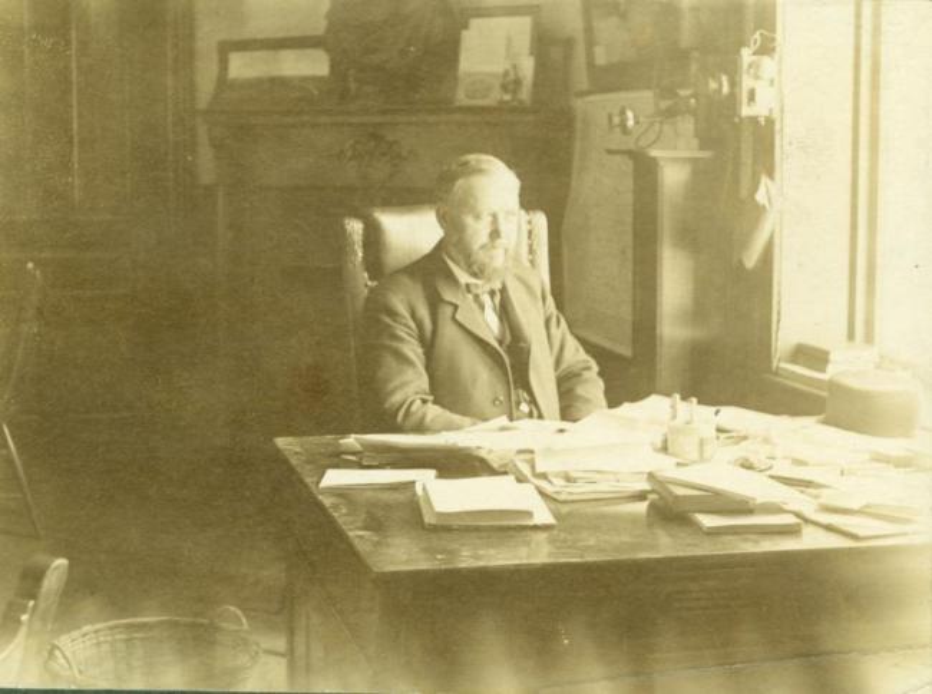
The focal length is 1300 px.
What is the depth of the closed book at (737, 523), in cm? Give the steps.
Edges: (692, 523), (802, 523)
Real size ~ 14.7 cm
Apparent size = 802 - 692 = 110 px
Distance = focal length * real size / apparent size = 1300 * 14.7 / 110 = 173.7 cm
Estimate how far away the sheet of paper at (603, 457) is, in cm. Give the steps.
Edges: (533, 459), (673, 459)
Real size ~ 21.9 cm
Apparent size = 673 - 533 = 140 px
Distance = focal length * real size / apparent size = 1300 * 21.9 / 140 = 203.4 cm
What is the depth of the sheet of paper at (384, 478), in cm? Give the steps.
Edges: (320, 478), (435, 478)
Real size ~ 17.7 cm
Apparent size = 435 - 320 = 115 px
Distance = focal length * real size / apparent size = 1300 * 17.7 / 115 = 200.1 cm
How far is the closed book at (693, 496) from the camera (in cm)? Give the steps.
Edges: (648, 480), (756, 508)
Real size ~ 15.2 cm
Apparent size = sqrt((756 - 648)**2 + (508 - 480)**2) = 112 px
Distance = focal length * real size / apparent size = 1300 * 15.2 / 112 = 176.4 cm
